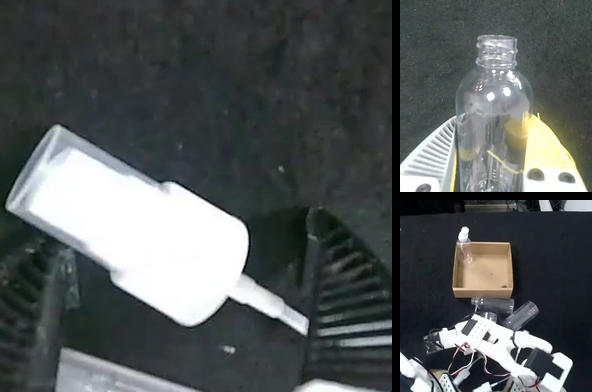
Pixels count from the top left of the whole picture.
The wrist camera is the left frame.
<question>How much farther from the camera is the surface at (140, 356) than the surface at (157, 109)? Report lengths in mm.</question>
<answer>Looks like 24 mm.</answer>
<question>What distance separates the table at (376, 15) from the camera? Report lengths in mm.</question>
<answer>113 mm.</answer>
<question>What's the spatial distance between the table at (376, 15) and the surface at (111, 38)? Report lengths in mm.</question>
<answer>Straight line: 52 mm.</answer>
<question>What is the depth value of the surface at (111, 38)? Report lengths in mm.</question>
<answer>It's 104 mm away.</answer>
<question>is the surface at (158, 163) further away than 70 mm from cam</question>
<answer>Yes.</answer>
<question>How far is the surface at (140, 356) away from the surface at (108, 178)? Report lengths in mm.</question>
<answer>I get 50 mm.</answer>
<question>what's the real distance the surface at (251, 45) to the surface at (157, 109)
Report lengths in mm.</question>
<answer>About 22 mm.</answer>
<question>Any idea how far the surface at (158, 163) is from the surface at (285, 111)? Report lengths in mm.</question>
<answer>Close to 28 mm.</answer>
